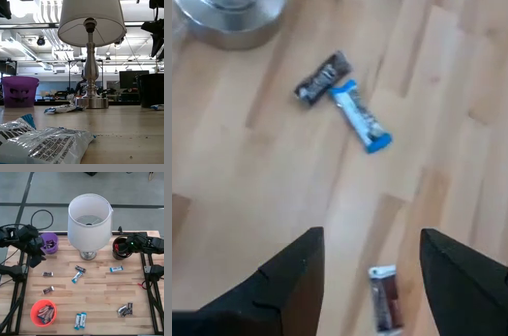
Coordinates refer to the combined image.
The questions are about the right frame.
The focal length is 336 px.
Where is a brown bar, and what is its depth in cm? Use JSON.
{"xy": [386, 299], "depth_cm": 37.4}
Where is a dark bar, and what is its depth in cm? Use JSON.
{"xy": [322, 80], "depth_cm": 39.6}
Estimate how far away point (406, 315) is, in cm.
39.0
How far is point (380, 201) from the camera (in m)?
0.404
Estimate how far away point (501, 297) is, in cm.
6.4
